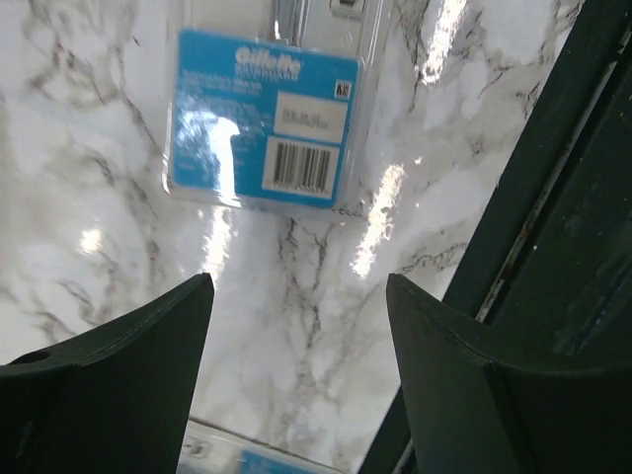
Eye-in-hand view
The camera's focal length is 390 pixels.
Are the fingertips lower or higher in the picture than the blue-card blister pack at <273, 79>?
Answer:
lower
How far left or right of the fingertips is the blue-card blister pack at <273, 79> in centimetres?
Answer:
1.4cm left
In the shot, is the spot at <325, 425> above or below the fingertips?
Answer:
below
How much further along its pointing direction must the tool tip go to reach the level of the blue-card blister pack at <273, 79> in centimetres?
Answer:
roughly 8.4cm
